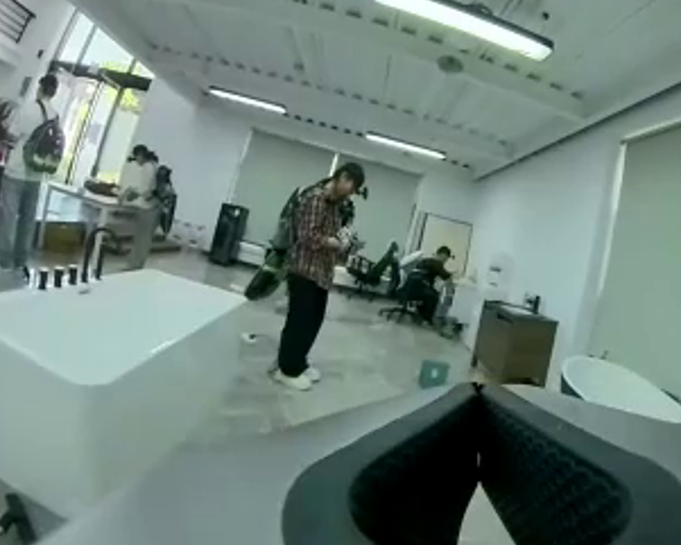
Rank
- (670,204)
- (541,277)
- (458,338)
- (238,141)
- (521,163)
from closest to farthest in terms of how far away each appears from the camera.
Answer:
(670,204) < (541,277) < (521,163) < (458,338) < (238,141)

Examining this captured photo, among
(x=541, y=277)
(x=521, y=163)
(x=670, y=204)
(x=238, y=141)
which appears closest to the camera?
(x=670, y=204)

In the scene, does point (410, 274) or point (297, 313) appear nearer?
point (297, 313)

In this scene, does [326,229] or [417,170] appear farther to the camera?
[417,170]

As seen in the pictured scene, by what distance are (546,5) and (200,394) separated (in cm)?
307.1

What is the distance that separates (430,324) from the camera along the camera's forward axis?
17.081ft

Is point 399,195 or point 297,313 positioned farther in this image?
point 399,195

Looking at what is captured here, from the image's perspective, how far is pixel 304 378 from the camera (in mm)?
2579

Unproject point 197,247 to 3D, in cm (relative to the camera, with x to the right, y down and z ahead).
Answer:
(-236.9, -36.9, 597.7)

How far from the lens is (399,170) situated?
521.9 cm

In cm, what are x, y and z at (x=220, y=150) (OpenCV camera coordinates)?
(-194.7, -182.6, 543.1)

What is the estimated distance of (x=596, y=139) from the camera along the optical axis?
2509 mm

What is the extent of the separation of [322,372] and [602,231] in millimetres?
2681

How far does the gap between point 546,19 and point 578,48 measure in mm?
400

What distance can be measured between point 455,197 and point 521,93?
97.91 inches

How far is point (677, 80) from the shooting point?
51.97 inches

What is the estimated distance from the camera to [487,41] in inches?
86.55

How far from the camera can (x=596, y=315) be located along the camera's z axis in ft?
7.845

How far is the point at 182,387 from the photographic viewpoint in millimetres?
1605

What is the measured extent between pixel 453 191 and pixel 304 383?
11.961 ft

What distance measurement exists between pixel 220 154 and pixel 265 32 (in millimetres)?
2452

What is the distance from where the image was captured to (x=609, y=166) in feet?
7.432

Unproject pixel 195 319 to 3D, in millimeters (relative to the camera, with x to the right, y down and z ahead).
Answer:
(-708, 234, 1770)
